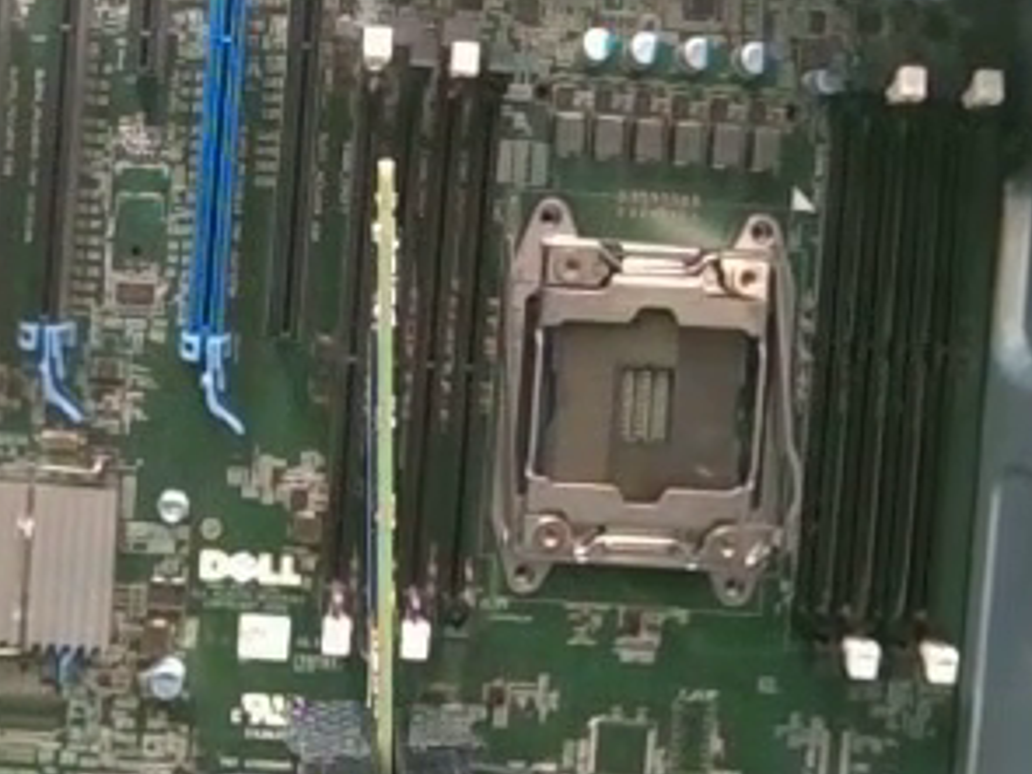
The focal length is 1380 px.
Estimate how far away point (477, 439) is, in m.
0.36
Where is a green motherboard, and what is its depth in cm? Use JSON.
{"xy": [85, 453], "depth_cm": 35.7}
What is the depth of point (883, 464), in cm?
35.9
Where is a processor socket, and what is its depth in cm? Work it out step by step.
Location: (638, 401)
Endpoints: (633, 566), (653, 248)
Span in the image = sqrt((653 - 633)**2 + (566 - 248)**2) = 319 px
True span ~ 8.2 cm
Depth = focal length * true span / span in the image = 1380 * 8.2 / 319 = 35.5 cm
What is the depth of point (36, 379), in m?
0.36
